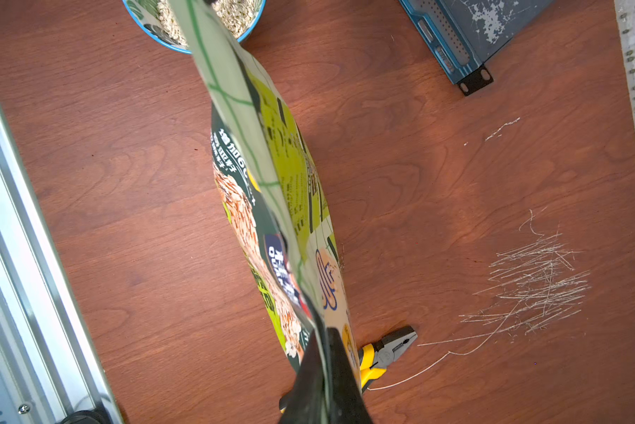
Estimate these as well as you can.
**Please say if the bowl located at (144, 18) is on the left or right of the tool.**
Left!

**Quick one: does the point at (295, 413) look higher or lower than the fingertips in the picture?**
In the picture, the point at (295, 413) appears lower than the fingertips.

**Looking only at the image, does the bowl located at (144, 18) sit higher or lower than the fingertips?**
The bowl located at (144, 18) is higher in the image.

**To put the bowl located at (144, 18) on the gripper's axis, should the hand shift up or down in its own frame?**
Go up.

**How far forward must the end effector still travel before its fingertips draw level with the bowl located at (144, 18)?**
Looks like 7.2in.

